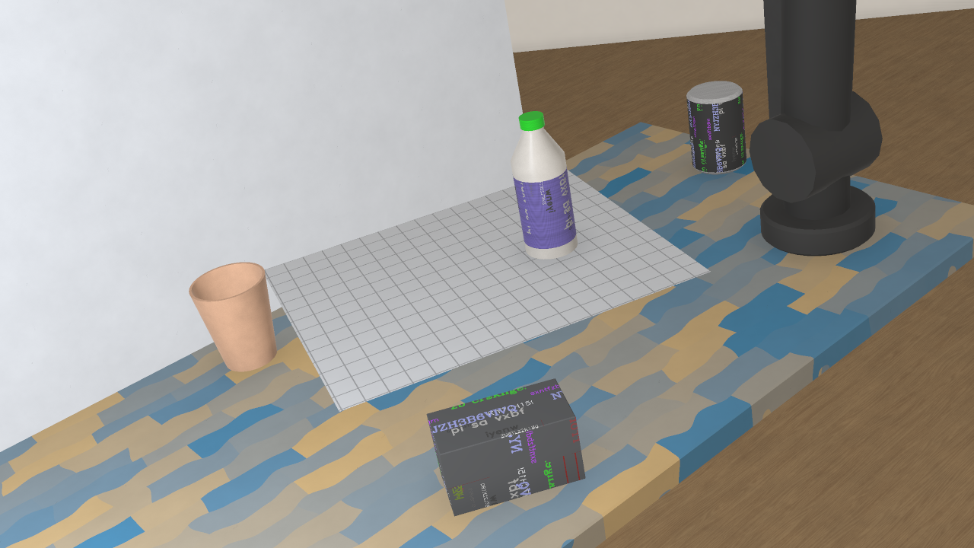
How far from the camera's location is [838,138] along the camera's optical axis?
4.080 feet

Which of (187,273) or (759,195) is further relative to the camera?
(187,273)

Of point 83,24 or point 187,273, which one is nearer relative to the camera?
point 83,24

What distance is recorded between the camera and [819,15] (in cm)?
117.3

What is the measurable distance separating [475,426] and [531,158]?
0.441m

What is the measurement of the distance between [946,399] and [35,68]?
1.729 metres

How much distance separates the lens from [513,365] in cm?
120.6

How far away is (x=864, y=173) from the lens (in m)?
3.063

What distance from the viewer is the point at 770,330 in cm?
118.1

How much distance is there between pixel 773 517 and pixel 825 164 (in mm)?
933

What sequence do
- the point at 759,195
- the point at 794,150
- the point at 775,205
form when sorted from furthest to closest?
the point at 759,195, the point at 775,205, the point at 794,150

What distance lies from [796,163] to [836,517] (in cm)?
92.8

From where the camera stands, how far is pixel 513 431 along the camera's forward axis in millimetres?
986

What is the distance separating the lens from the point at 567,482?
102.1 cm

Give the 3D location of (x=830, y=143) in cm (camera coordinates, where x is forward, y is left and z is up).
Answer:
(123.8, -38.1, 14.5)

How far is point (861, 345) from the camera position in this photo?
237.7cm

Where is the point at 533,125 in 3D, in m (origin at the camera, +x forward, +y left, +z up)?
(1.331, -0.056, 0.177)
